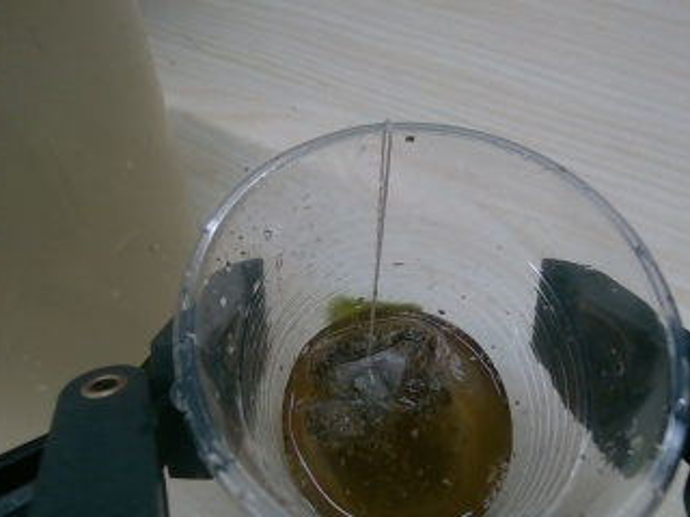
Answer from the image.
How much farther from the camera is point (259, 65) than point (136, 414), in m? Answer: 0.212 m
How far off is point (546, 65) from whoever took this picture, in m? Answer: 0.276 m
quick q: point (115, 110) farther from cam than point (553, 98)? Answer: no
Give an estimate of the distance between point (136, 414) and point (259, 65). Use m. Answer: 0.251 m
